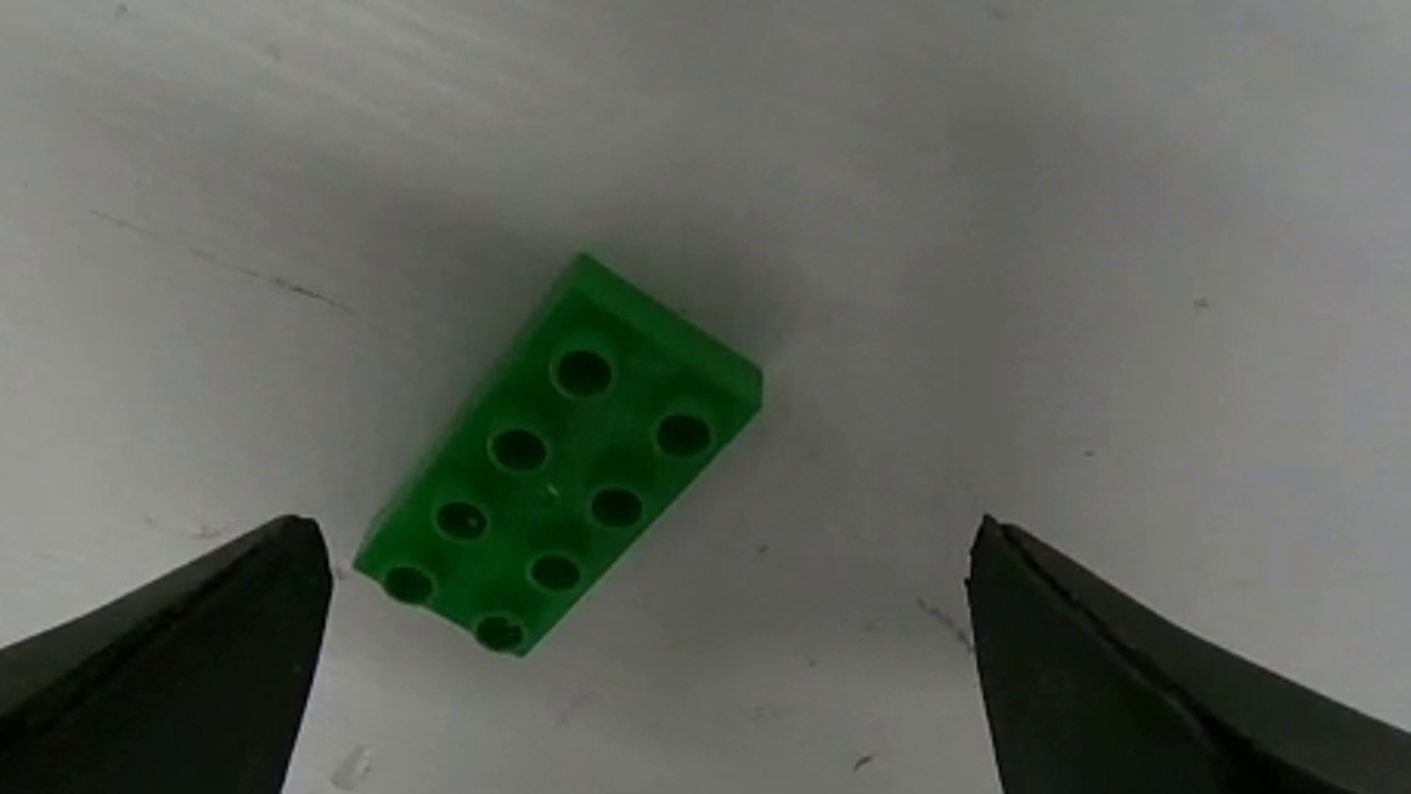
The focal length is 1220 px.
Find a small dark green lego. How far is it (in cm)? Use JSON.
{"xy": [612, 401], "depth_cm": 16.4}
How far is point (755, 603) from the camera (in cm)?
19.8
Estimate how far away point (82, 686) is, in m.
0.091
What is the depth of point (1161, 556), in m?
0.188
